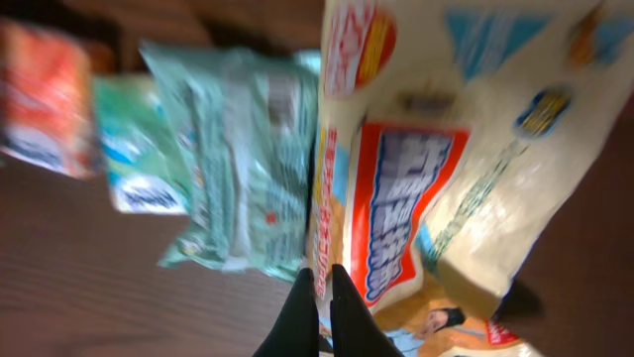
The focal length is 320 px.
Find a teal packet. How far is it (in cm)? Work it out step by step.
Location: (239, 95)
Edges: (221, 269), (230, 51)
Apparent span = √((230 - 221)² + (269 - 51)²) = 218 px
Actual span ≈ 10.1 cm
Distance = focal length · actual span / apparent span = 320 · 10.1 / 218 = 14.8 cm
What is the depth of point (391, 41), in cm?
10.9
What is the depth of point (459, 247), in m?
0.14
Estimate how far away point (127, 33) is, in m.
0.18
